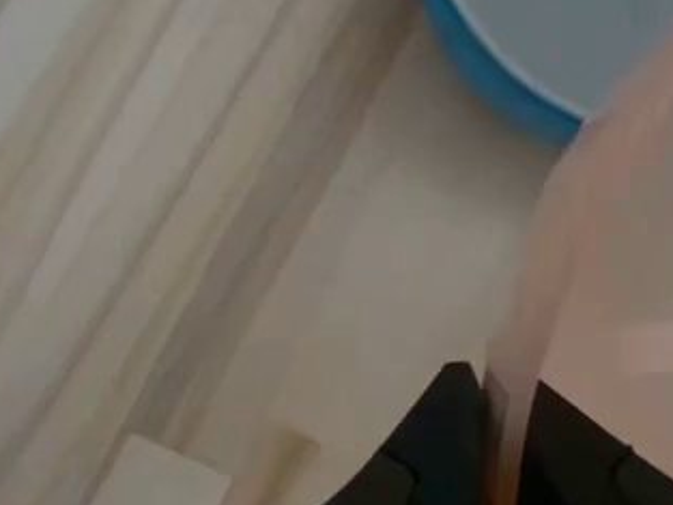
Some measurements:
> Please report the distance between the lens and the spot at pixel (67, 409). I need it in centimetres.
26.6 cm
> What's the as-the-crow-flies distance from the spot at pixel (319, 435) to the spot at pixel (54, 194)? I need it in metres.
0.136 m
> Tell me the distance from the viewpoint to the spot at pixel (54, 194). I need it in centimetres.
27.9 cm
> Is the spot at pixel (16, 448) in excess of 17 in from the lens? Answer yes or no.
no
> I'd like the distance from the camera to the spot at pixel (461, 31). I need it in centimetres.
24.8 cm
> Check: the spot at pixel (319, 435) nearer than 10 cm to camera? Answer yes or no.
no
